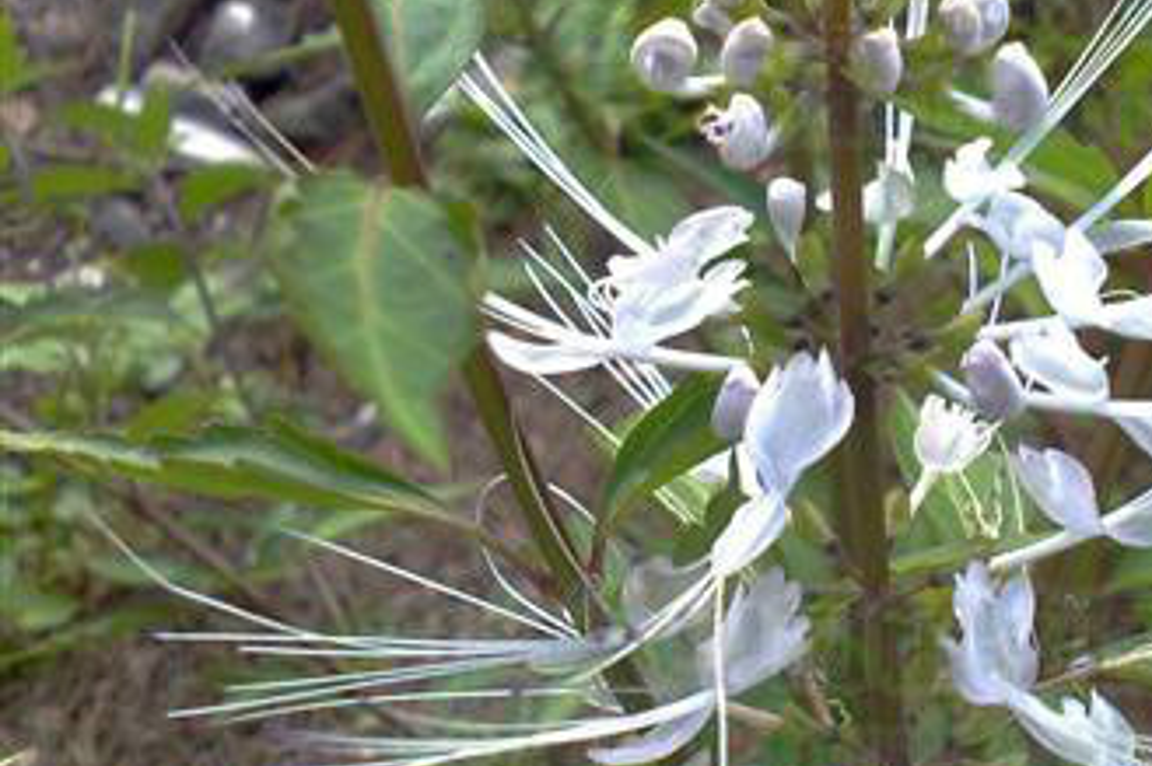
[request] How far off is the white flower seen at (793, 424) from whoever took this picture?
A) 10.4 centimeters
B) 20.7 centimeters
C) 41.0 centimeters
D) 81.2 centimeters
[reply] C
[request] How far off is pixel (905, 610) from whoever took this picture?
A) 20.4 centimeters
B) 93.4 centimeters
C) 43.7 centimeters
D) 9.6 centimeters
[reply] C
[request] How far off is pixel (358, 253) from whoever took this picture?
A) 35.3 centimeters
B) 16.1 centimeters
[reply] A
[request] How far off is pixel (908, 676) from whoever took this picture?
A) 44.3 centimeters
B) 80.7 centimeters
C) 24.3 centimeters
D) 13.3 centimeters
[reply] A
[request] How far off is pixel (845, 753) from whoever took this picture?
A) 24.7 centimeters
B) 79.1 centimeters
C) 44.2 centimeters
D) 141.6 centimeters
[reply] C
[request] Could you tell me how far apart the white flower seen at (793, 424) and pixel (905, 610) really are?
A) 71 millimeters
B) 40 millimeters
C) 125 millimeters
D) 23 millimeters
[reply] B
